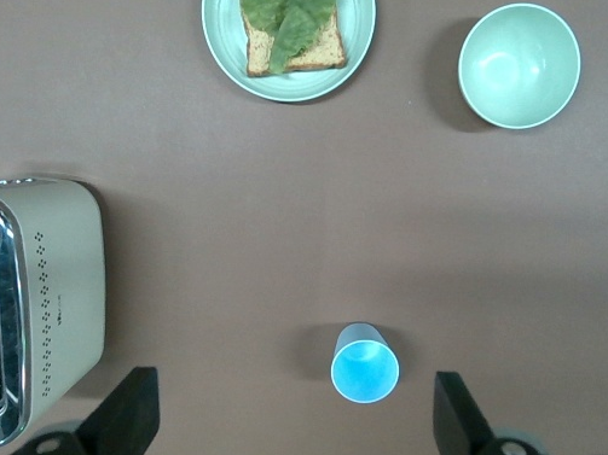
[INFO] the toaster seen at (16, 305) left/right of gripper: left
[INFO] depth reading for the toaster seen at (16, 305): 0.421m
